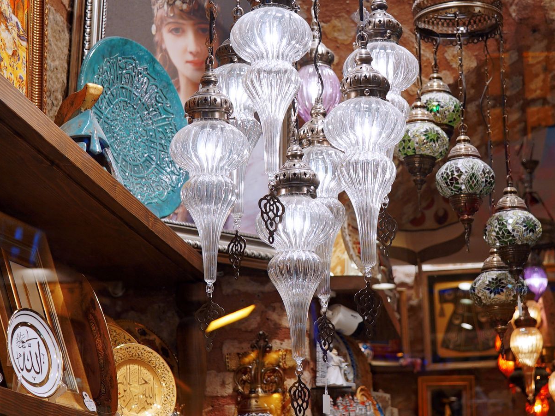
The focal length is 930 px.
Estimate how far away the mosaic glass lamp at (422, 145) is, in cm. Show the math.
Edges: (418, 100), (419, 192)
Physical span ≈ 30.2 cm
Span in pixels = √((419 − 418)² + (192 − 100)²) = 92 px
Depth = focal length × physical span ÷ span in pixels = 930 × 30.2 ÷ 92 = 305.3 cm
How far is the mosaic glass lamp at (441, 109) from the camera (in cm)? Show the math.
Edges: (432, 73), (450, 137)
Physical span ≈ 24.0 cm
Span in pixels = √((450 − 432)² + (137 − 73)²) = 66 px
Depth = focal length × physical span ÷ span in pixels = 930 × 24.0 ÷ 66 = 338.2 cm
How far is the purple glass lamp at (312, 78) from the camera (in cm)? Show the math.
Edges: (319, 44), (329, 111)
Physical span ≈ 16.8 cm
Span in pixels = √((329 − 319)² + (111 − 44)²) = 68 px
Depth = focal length × physical span ÷ span in pixels = 930 × 16.8 ÷ 68 = 229.8 cm
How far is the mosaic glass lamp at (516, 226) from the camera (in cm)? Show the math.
Edges: (508, 186), (516, 279)
Physical span ≈ 33.0 cm
Span in pixels = √((516 − 508)² + (279 − 186)²) = 93 px
Depth = focal length × physical span ÷ span in pixels = 930 × 33.0 ÷ 93 = 330.0 cm
